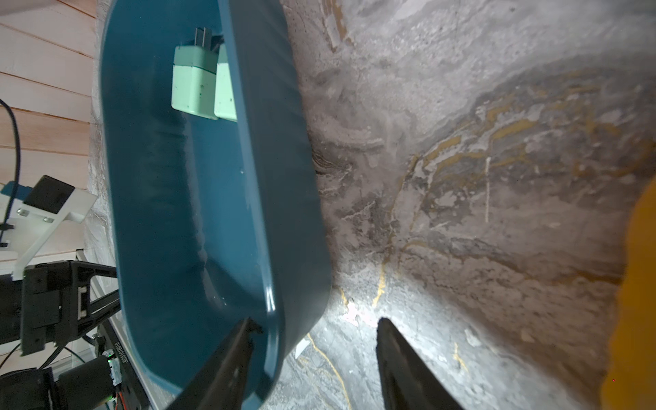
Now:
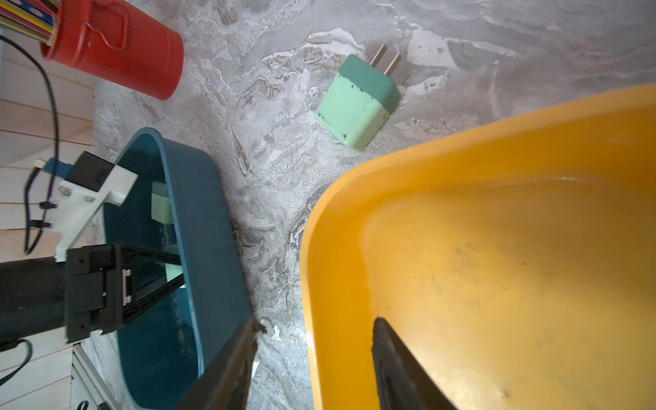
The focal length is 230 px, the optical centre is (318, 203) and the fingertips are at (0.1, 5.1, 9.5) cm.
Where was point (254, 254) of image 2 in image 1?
[329, 187]
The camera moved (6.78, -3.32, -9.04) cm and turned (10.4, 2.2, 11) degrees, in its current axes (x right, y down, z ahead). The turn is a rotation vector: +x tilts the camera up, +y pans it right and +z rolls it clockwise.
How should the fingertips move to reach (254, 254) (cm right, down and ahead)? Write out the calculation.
Match in image 1: (329, 187)
Lens distortion: small
With the camera's turn undone = (329, 187) rotated by (-10.4, -2.2, -11) degrees = (321, 228)
Parallax in x = 321 − 254 = 67 px
Pixels from centre = 321 − 318 = 3 px
Depth = (focal length × move right − pixels from centre × move ahead) / parallax = (230 × 6.78 − 3 × (-9.04)) / 67 = (1559.4 − (-27.12)) / 67 = 1586.52 / 67 = 23.7 cm
Right of the camera ≈ -6.6 cm
Down from the camera ≈ 5.0 cm
Offset = (right, down, depth) − fingertips = (-6.6, 5.0, 23.7) − (0.1, 5.1, 9.5) = (-6.7, -0.1, 14.2) cm
Between the fingers? no
